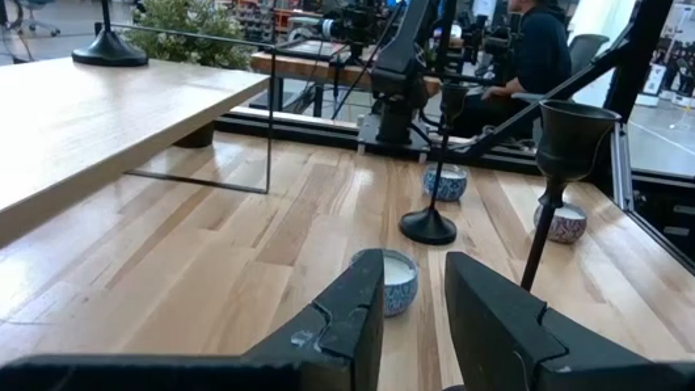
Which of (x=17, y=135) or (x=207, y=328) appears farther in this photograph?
(x=207, y=328)

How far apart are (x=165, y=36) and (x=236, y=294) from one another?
1.305ft

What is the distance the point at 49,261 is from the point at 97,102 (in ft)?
0.542

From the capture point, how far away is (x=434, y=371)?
309 millimetres

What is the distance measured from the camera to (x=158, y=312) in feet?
1.114

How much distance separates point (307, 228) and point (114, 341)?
8.85 inches

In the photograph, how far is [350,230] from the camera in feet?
1.622

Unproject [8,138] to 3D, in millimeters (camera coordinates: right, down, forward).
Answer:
(-179, -30, 237)

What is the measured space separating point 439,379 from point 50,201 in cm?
26.0

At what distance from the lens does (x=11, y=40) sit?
3.984m

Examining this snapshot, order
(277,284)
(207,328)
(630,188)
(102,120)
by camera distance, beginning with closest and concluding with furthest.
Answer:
(102,120) < (207,328) < (277,284) < (630,188)

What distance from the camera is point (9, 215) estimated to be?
0.174 metres

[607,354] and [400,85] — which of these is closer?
[607,354]

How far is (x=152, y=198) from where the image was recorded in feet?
1.692

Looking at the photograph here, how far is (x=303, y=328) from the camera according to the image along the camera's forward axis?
0.067 metres

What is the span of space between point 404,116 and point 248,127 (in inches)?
11.28

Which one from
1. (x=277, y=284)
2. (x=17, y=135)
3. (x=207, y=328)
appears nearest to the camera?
(x=17, y=135)

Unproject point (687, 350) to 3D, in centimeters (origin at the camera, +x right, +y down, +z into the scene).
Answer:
(30.4, 13.9, 35.2)

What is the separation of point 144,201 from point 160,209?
1.11 inches

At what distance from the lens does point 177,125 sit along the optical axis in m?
0.298

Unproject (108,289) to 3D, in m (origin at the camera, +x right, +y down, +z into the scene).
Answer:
(-0.196, 0.077, 0.360)

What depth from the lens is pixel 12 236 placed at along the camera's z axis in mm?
176

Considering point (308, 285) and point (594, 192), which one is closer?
point (308, 285)
